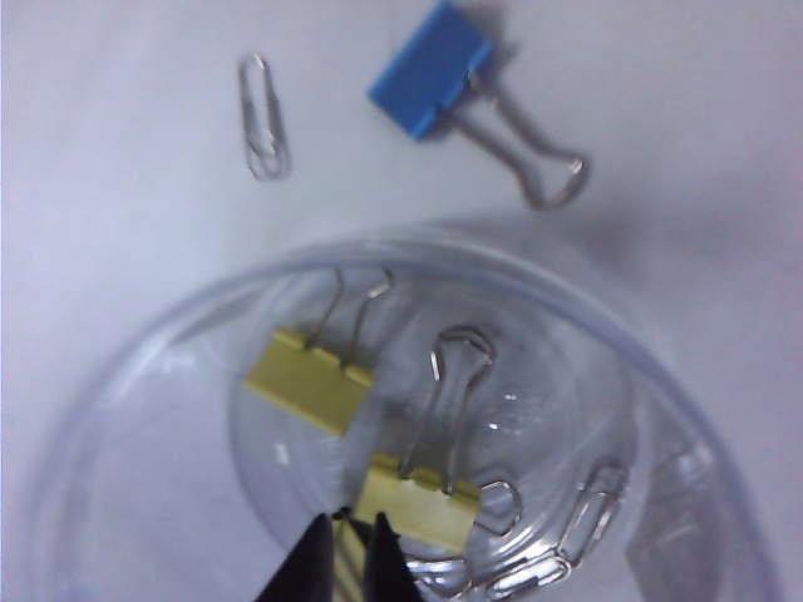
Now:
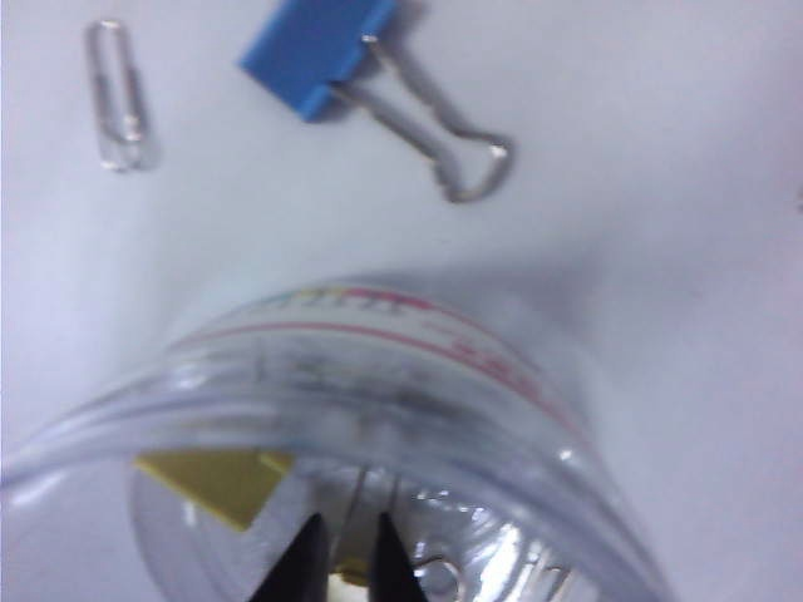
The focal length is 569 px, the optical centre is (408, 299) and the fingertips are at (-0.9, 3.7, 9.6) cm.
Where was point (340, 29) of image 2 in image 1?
[450, 67]
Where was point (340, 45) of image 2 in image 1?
[450, 80]
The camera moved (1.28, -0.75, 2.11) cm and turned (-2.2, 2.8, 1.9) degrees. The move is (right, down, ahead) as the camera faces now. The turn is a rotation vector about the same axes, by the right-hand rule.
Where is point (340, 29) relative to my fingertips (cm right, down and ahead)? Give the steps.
In image 1: (450, 67)
Lens distortion: small
With the camera's turn undone = (450, 67) rotated by (2.2, -2.8, -1.9) degrees = (414, 41)
Shift in x = 414 - 340 = 74 px
Pixels from centre = 414 - 408 = 6 px
Depth = (focal length · move right - pixels from centre · move ahead) / shift = (569 · 1.28 - 6 · 2.11) / 74 = (728.32 - 12.66) / 74 = 715.66 / 74 = 9.7 cm
Right of the camera = (x - centre x) · depth / focal length = (340 - 408) · 9.7 / 569 = -1.2 cm
Down from the camera = (y - centre y) · depth / focal length = (29 - 299) · 9.7 / 569 = -4.6 cm
From the fingertips = (right, down, depth) - fingertips = (-1.2, -4.6, 9.7) - (-0.9, 3.7, 9.6) = (-0.3, -8.3, 0.1) cm
Would closing now pinch that exact spot? no
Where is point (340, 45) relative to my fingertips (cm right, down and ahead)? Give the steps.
In image 1: (450, 80)
Lens distortion: small
With the camera's turn undone = (450, 80) rotated by (2.2, -2.8, -1.9) degrees = (415, 54)
Shift in x = 415 - 340 = 75 px
Pixels from centre = 415 - 408 = 7 px
Depth = (focal length · move right - pixels from centre · move ahead) / shift = (569 · 1.28 - 7 · 2.11) / 75 = (728.32 - 14.77) / 75 = 713.55 / 75 = 9.5 cm
Right of the camera = (x - centre x) · depth / focal length = (340 - 408) · 9.5 / 569 = -1.1 cm
Down from the camera = (y - centre y) · depth / focal length = (45 - 299) · 9.5 / 569 = -4.2 cm
From the fingertips = (right, down, depth) - fingertips = (-1.1, -4.2, 9.5) - (-0.9, 3.7, 9.6) = (-0.2, -7.9, -0.1) cm
Would closing now pinch that exact spot? no
